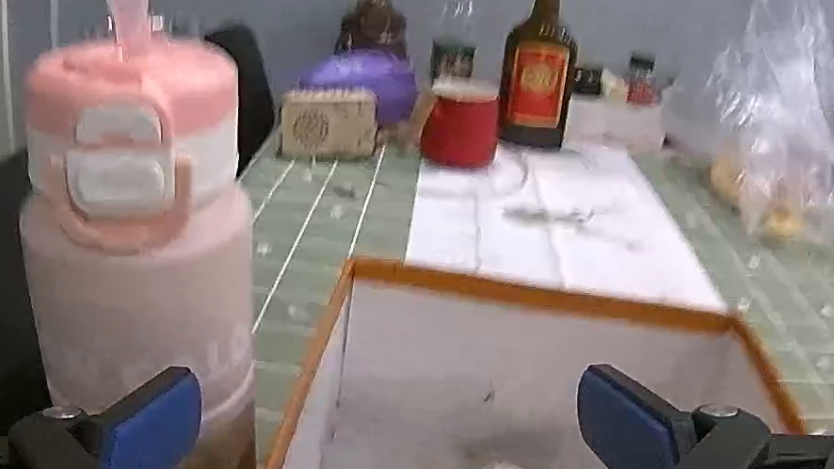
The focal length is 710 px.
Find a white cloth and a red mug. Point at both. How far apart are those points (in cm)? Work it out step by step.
White cloth: at (585, 223), depth ≈ 72.7 cm
Red mug: at (460, 130), depth ≈ 81.4 cm
Difference in the image plane ≈ 16.5 cm
Depth difference = 81.4 - 72.7 = 8.7 cm
Straight-line distance = sqrt(difference in the image plane^2 + depth difference^2) = sqrt(16.5^2 + 8.7^2) = 18.7 cm
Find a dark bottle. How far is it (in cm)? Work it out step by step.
Pixel: (538, 49)
Edge pixels: (504, 49), (575, 60)
Size in pixels = sqrt((575 - 504)^2 + (60 - 49)^2) = 72 px
Physical size ≈ 9.5 cm
Distance = focal length * physical size / size in pixels = 710 * 9.5 / 72 = 93.7 cm
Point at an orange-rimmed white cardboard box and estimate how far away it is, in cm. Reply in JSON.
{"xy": [429, 377], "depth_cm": 37.1}
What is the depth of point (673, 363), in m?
0.353
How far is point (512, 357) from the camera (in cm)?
36.3
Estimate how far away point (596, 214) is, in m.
0.753
